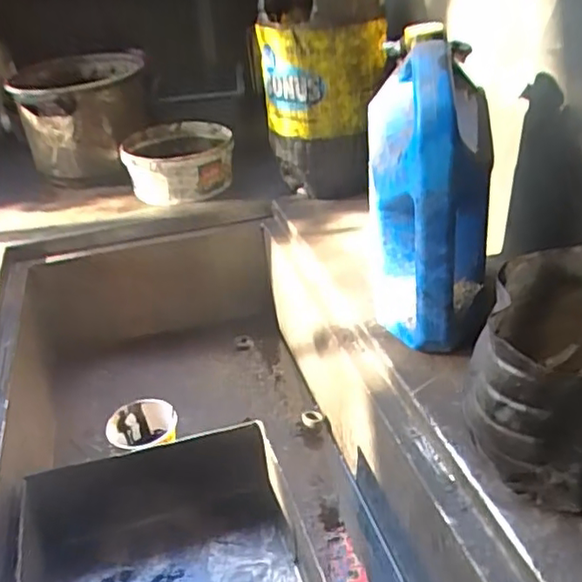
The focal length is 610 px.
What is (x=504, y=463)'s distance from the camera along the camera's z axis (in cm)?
48.0

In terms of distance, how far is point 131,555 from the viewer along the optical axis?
2.276ft

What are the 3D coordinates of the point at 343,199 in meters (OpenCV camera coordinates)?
(0.091, -0.158, 1.044)

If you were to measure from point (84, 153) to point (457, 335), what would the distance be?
78.4 cm

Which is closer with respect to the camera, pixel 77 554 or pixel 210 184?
pixel 77 554

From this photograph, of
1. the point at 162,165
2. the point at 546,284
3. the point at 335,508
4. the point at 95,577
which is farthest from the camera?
the point at 162,165

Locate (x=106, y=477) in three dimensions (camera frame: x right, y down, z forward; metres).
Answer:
(-0.212, 0.214, 0.699)

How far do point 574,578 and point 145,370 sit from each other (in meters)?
0.749

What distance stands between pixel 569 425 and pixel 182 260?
86.6cm

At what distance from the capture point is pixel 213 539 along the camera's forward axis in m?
0.707

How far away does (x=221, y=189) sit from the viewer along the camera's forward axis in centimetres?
111.4

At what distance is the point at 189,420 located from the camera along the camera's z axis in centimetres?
91.4

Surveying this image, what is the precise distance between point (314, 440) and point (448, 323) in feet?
1.016

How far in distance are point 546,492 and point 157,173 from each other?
0.788 metres

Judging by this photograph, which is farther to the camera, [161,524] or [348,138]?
[348,138]

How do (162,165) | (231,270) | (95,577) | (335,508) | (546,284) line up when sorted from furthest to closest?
1. (231,270)
2. (162,165)
3. (335,508)
4. (95,577)
5. (546,284)

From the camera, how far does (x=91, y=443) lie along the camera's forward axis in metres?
0.870

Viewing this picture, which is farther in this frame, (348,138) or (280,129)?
(280,129)

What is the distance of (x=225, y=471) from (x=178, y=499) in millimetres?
64

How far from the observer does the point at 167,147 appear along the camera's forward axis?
1.154 meters

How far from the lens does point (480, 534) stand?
511mm

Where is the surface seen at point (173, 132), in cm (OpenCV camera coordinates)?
(-22.0, -29.7, 114.3)

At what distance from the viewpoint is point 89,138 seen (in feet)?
3.599
